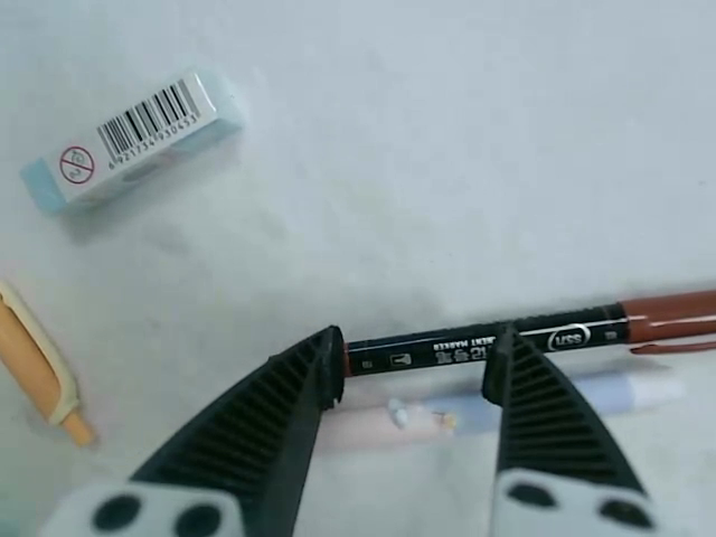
Input: Depth estimate for the black marker at (446, 350), please.
Output: 14 cm
Input: Give the depth of the pale pen at (628, 392) relative to the camera.
Output: 14 cm
Input: Estimate how far from the lens the eraser at (129, 140) is.
Output: 13 cm
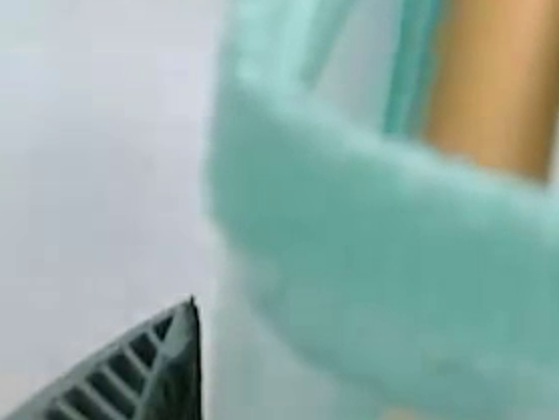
Input: Depth estimate for the spot at pixel (53, 300), please.
Output: 31 cm
Input: Give the depth of the spot at pixel (13, 218) relative to the camera.
Output: 34 cm
Input: Estimate how far from the lens the spot at pixel (175, 141) is.
Output: 37 cm
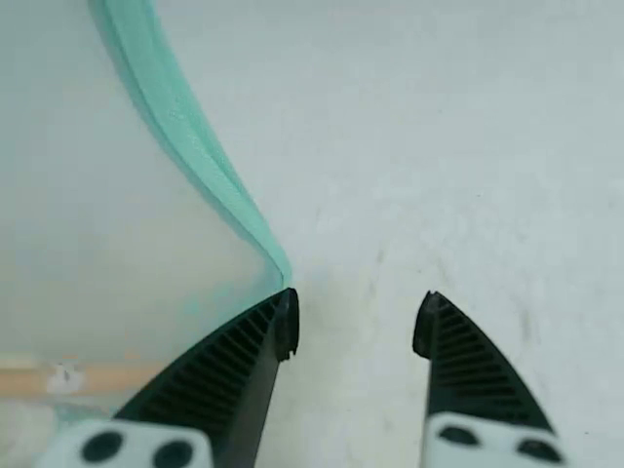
Input: Depth estimate for the pouch at (108, 245), please.
Output: 26 cm
Input: Give the depth of the spot at pixel (281, 164) relative to the camera.
Output: 28 cm
Input: Estimate how far from the lens the spot at pixel (515, 194) is.
Output: 24 cm
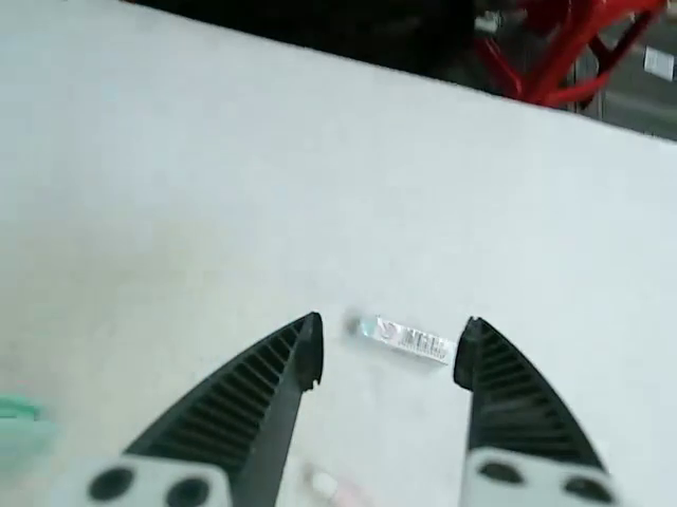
Input: Depth estimate for the small box at (407, 340), please.
Output: 29 cm
Input: Give the depth of the white tabletop at (213, 158) relative to the camera.
Output: 33 cm
Input: Estimate how far from the lens the spot at pixel (331, 249) is.
Output: 32 cm
